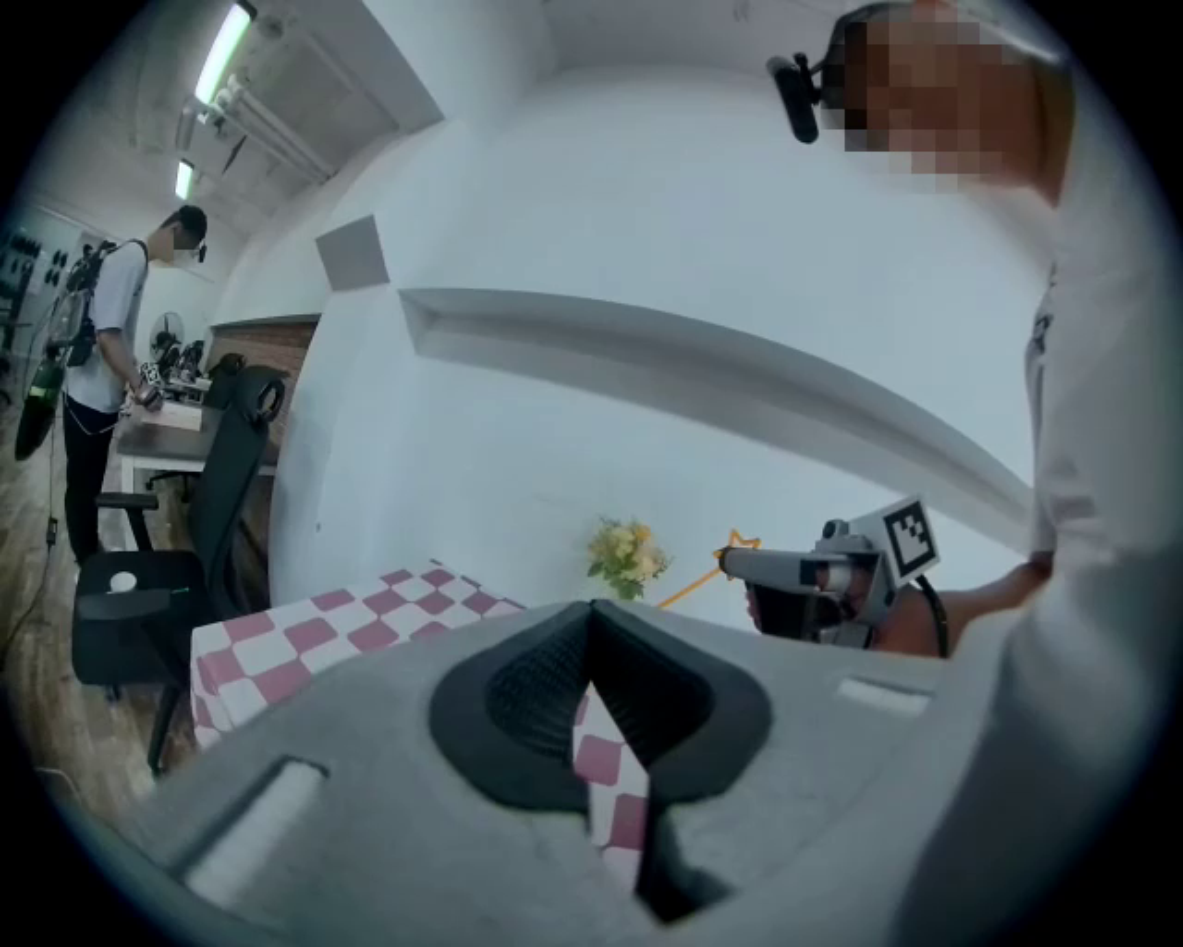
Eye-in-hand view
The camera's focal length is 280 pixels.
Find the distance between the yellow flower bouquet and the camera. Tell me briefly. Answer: Somewhere near 50 centimetres.
